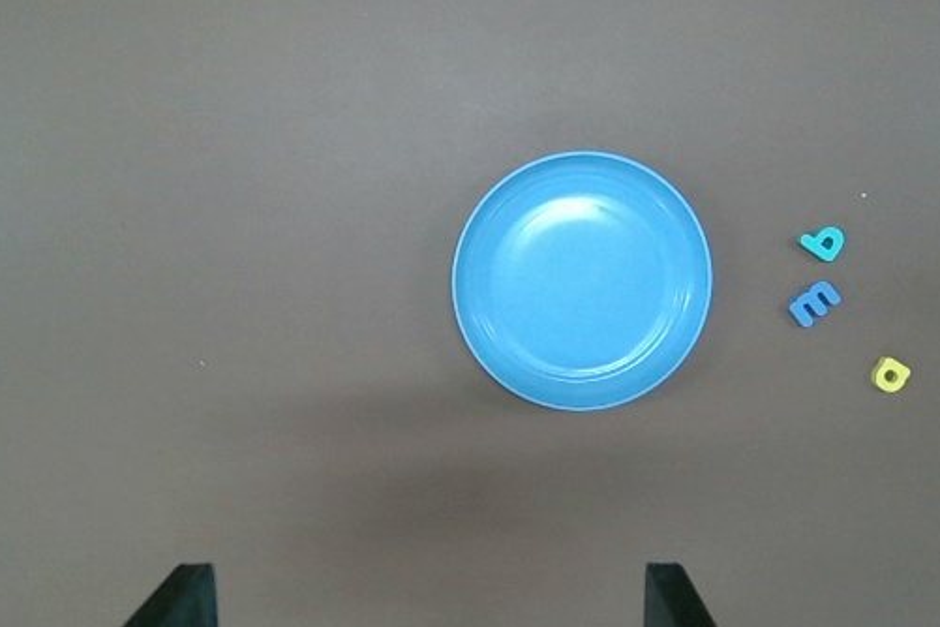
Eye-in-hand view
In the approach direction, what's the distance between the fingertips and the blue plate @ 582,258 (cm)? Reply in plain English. In the gripper's forward direction, the gap from the tips to the blue plate @ 582,258 measures 41.0 cm.
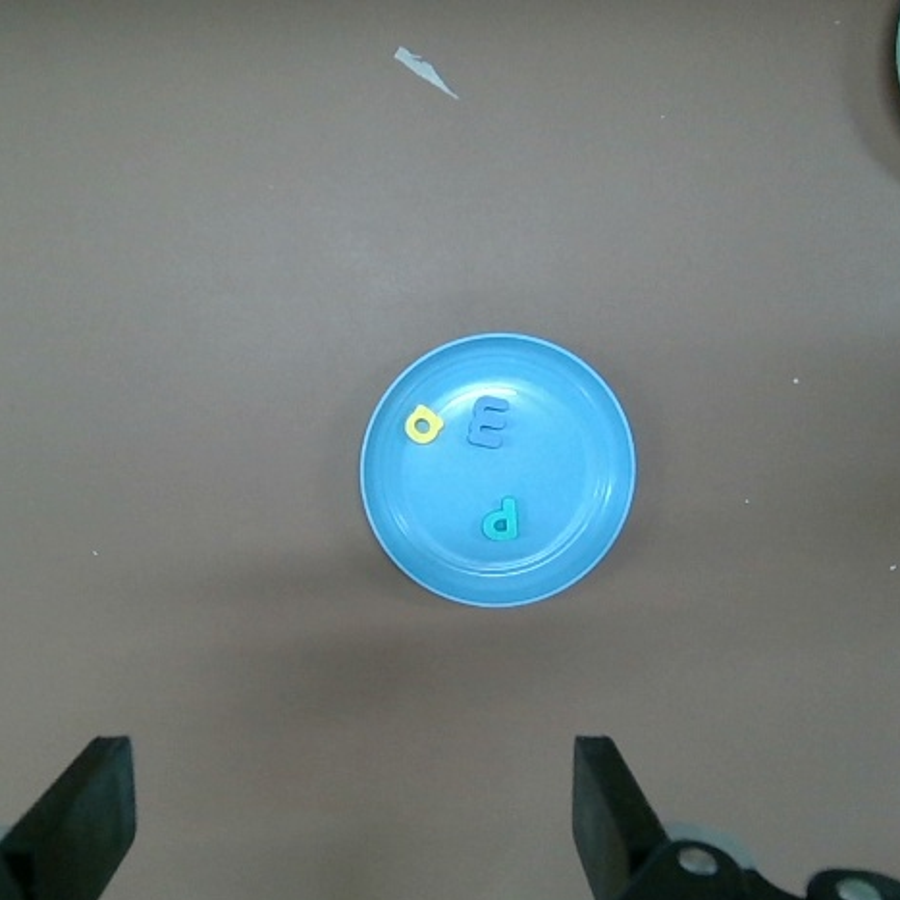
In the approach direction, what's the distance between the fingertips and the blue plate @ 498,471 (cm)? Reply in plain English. In the gripper's forward direction, the gap from the tips to the blue plate @ 498,471 measures 39.2 cm.
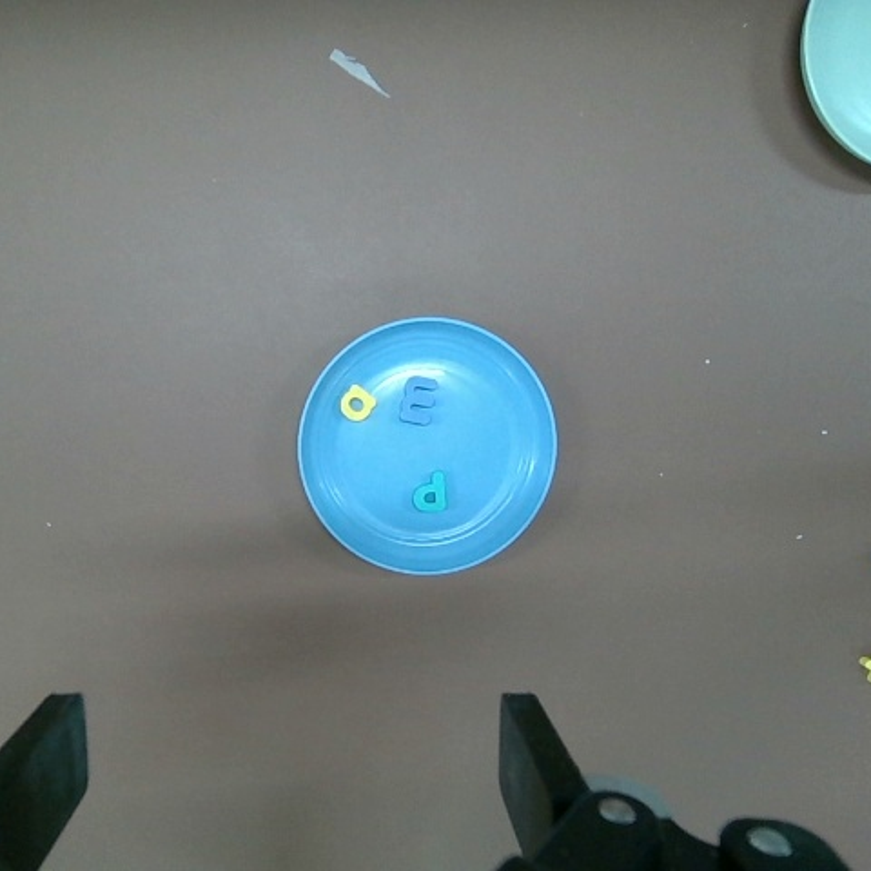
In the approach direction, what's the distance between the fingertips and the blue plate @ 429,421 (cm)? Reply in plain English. In the gripper's forward direction, the gap from the tips to the blue plate @ 429,421 measures 39.0 cm.
